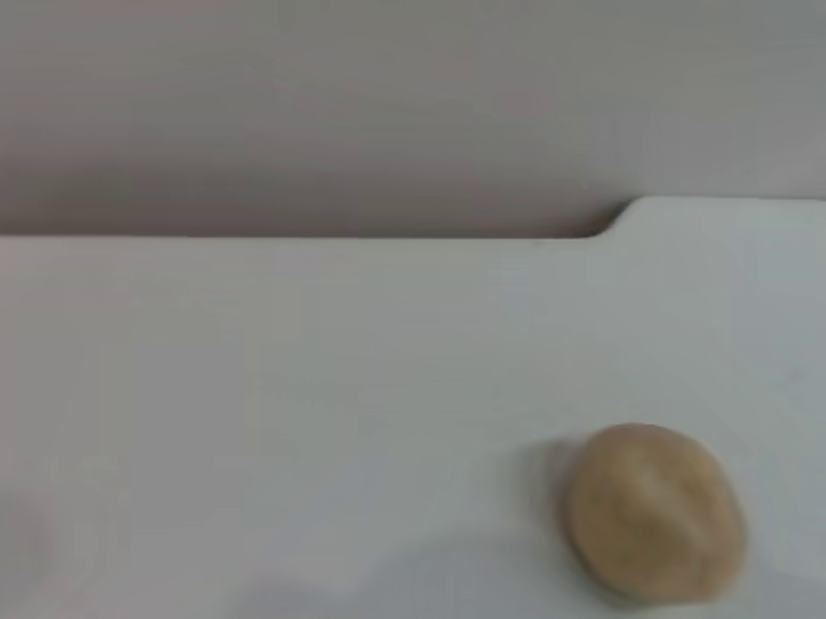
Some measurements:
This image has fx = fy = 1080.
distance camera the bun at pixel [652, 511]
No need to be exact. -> 14 in.
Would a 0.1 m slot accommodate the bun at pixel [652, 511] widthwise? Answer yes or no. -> Yes.
